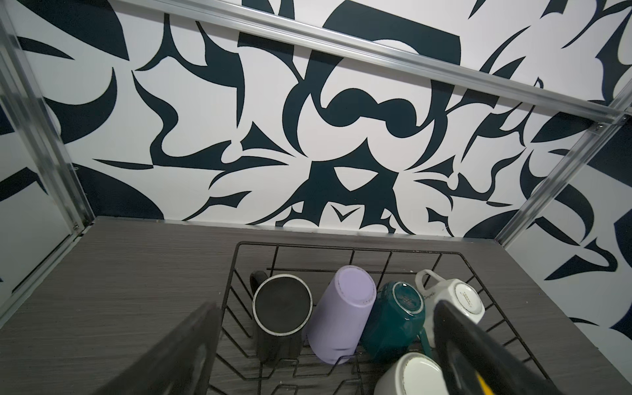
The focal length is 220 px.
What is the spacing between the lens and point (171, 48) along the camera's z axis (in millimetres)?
366

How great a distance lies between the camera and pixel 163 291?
392 mm

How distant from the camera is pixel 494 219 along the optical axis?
0.733 m

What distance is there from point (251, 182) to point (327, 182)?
0.185m

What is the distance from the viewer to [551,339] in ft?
1.619

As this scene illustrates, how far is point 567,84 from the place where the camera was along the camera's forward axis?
510mm

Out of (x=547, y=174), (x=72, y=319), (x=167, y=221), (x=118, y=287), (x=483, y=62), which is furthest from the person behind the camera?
(x=547, y=174)

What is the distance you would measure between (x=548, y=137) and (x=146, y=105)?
3.088 feet

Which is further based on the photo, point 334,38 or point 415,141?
point 415,141

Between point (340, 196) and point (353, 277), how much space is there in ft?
0.956

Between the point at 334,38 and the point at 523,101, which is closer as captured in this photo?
the point at 334,38

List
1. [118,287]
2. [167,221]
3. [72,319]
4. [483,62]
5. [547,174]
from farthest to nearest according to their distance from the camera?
[547,174], [167,221], [483,62], [118,287], [72,319]

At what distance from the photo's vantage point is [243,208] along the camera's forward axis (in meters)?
0.557

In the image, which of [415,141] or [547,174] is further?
[547,174]

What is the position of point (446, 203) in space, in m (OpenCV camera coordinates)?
(0.365, 0.042, 0.661)

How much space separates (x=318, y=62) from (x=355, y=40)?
2.91 inches

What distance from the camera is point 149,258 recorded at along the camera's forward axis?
1.410 ft

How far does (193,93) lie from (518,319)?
840mm

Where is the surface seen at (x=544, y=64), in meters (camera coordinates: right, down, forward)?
(0.477, -0.251, 0.475)

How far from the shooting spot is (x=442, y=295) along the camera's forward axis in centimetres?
36.4

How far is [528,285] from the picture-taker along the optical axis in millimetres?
611

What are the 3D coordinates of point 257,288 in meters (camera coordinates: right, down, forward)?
(-0.102, 0.143, 0.337)

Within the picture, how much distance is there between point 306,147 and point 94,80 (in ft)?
1.251
